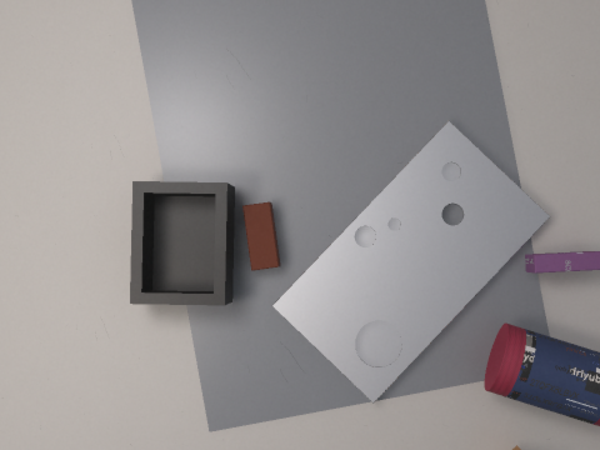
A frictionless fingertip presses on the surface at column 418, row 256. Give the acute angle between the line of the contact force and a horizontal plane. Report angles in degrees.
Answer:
roughly 90°
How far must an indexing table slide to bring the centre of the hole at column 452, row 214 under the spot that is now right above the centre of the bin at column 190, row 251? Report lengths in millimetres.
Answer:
roughly 221 mm
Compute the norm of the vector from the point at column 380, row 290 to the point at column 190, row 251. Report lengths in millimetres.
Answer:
roughly 160 mm
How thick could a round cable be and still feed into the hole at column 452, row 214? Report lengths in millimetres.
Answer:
roughly 18 mm
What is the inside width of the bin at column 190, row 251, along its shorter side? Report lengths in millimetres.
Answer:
roughly 56 mm
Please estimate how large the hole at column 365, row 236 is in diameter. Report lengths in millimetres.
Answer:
roughly 18 mm
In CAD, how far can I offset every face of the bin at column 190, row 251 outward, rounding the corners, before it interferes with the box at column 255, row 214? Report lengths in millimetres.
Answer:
roughly 9 mm
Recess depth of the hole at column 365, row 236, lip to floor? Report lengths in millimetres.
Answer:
roughly 6 mm
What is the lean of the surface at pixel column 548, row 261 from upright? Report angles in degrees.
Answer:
roughly 89°
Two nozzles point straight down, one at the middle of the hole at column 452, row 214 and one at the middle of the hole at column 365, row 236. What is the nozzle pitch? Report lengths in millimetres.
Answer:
roughly 75 mm
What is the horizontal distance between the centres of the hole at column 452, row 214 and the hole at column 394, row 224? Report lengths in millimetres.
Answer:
roughly 49 mm
